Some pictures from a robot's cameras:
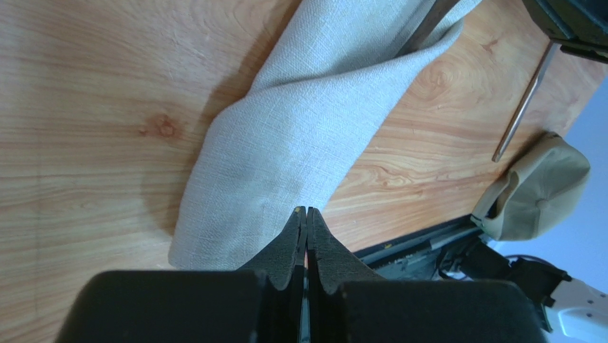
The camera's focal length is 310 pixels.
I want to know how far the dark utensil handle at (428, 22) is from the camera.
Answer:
16.9 cm
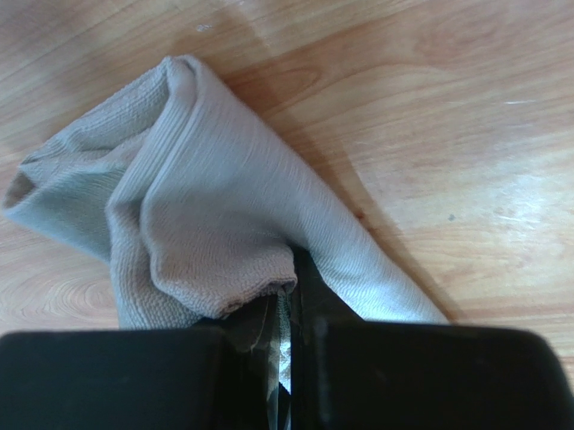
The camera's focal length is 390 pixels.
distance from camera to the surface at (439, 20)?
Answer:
8.5 cm
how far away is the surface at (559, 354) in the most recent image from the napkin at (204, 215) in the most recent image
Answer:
20.6 cm
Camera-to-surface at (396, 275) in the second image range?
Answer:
14.9 cm
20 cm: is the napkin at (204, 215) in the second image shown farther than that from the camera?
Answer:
no
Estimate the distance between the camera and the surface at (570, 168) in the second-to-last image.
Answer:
46.1 cm
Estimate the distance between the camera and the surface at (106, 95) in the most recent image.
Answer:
11.3 cm
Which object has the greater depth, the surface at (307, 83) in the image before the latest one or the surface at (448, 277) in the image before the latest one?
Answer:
the surface at (448, 277) in the image before the latest one
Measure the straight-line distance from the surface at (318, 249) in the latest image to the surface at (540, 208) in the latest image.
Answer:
7.3 cm
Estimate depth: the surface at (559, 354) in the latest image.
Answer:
20.3 cm
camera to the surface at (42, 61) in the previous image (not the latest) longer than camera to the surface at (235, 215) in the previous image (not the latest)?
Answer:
no
